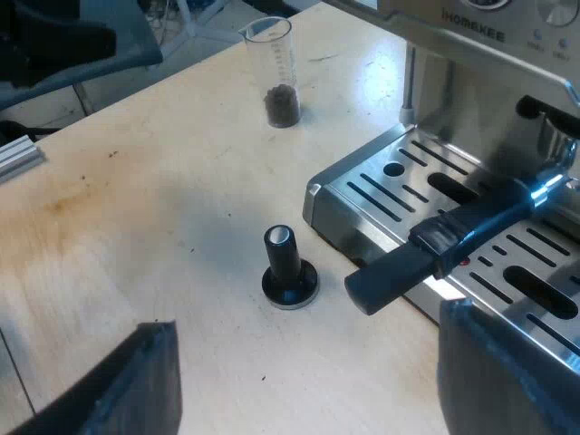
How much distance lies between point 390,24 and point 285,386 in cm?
27.2

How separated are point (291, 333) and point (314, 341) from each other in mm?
22

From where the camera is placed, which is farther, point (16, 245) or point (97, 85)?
point (97, 85)

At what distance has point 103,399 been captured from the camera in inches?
3.16

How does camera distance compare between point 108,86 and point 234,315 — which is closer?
point 234,315

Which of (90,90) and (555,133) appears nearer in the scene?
(555,133)

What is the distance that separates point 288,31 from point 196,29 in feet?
7.043

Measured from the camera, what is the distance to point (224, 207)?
1.895ft

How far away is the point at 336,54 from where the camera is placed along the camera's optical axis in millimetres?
746

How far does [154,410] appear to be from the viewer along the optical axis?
0.098 metres

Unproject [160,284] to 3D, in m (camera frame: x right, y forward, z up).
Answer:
(-0.128, 0.519, -0.053)

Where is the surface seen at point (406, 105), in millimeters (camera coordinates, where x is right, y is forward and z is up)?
(96, 490, 108)

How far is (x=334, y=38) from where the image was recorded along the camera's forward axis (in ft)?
2.543

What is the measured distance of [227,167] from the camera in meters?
0.620

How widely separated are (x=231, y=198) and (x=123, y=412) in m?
0.506

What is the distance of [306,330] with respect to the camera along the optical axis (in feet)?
1.517

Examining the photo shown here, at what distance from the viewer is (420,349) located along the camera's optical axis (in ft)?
1.431
